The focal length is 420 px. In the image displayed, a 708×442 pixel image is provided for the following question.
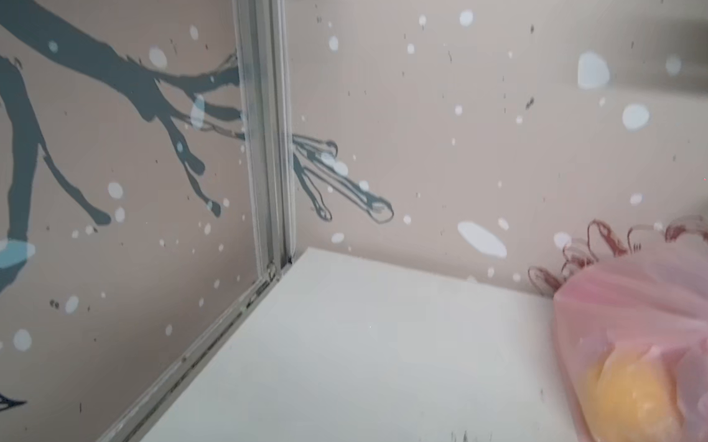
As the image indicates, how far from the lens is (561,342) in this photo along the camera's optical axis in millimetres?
369

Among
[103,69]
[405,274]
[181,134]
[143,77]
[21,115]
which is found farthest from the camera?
[405,274]

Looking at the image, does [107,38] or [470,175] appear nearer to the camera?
[107,38]

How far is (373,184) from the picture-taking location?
20.86 inches

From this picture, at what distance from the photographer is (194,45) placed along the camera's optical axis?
0.416 m

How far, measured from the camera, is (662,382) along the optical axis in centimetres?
28.3

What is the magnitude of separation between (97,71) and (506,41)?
36.7 centimetres

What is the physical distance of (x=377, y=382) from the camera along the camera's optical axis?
375 millimetres

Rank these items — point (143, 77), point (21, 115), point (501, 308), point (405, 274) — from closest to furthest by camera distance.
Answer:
1. point (21, 115)
2. point (143, 77)
3. point (501, 308)
4. point (405, 274)

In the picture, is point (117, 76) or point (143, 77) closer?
point (117, 76)

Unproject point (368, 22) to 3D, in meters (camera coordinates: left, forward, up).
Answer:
(-0.017, 0.461, 0.202)

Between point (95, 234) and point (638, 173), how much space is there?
0.514 m

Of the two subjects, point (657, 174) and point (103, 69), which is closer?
point (103, 69)

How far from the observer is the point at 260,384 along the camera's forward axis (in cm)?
37.3

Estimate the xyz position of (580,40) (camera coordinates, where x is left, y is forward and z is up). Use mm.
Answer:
(-223, 402, 165)

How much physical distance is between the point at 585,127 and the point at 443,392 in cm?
29.1

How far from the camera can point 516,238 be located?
49.2 cm

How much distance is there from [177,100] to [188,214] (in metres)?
0.107

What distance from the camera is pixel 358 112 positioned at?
1.648 ft

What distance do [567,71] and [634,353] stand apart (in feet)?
0.854

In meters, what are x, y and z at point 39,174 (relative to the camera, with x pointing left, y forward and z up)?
(0.214, 0.300, 0.030)

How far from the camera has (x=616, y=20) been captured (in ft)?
1.272

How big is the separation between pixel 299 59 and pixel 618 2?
13.10 inches
